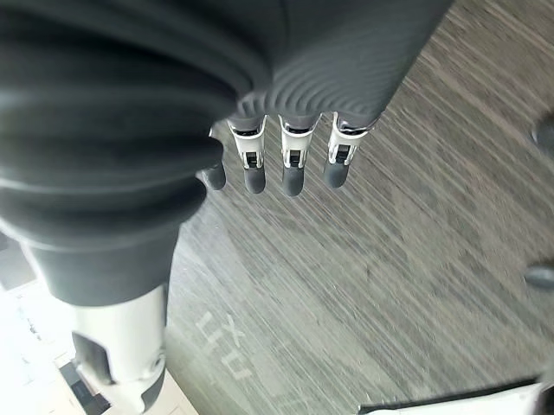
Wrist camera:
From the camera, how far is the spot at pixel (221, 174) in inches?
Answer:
Around 7.5 inches.
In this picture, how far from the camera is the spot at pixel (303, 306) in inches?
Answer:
Estimated at 39.8 inches.
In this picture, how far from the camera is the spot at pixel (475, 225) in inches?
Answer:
I'd say 22.7 inches.
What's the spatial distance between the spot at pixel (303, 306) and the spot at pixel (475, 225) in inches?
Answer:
24.1 inches or so.
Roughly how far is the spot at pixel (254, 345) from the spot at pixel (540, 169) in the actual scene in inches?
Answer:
Straight line: 50.5 inches.
